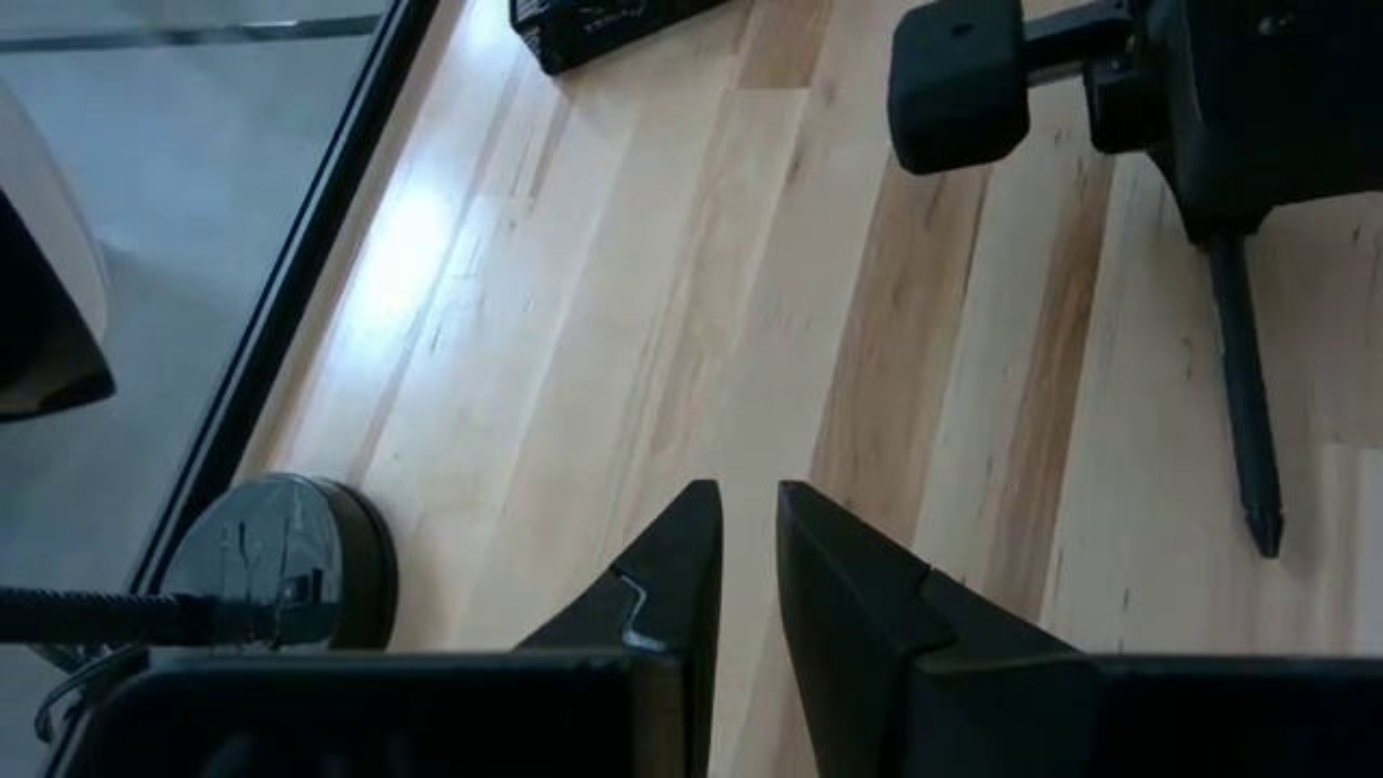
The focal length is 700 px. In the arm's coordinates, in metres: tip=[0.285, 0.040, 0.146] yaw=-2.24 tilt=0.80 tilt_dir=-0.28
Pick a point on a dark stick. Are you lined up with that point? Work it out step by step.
Dark stick: at (1256, 457)
Spot straight below the gripper: (890, 602)
Error right in the image ≈ 0.116 m
Error up in the image ≈ 0.039 m
Image right, in the arm's axes = (cos(yaw), sin(yaw)) = (cos(-2.24), sin(-2.24)) = (-0.620, -0.784)
Image up, in the arm's axes = (-sin(yaw), cos(yaw)) = (0.784, -0.620)
Move = error right × image right + error up × image up = 0.116 × (-0.620, -0.784) + 0.039 × (0.784, -0.620) = (-0.041, -0.115) m
New position = tip + move = (0.285, 0.040) + (-0.041, -0.115) = (0.244, -0.075) m
Length of the move = √((-0.041)² + (-0.115)²) = 0.122 m
Lined up (within 0.02 m)? 0.122 ≥ 0.02, so no
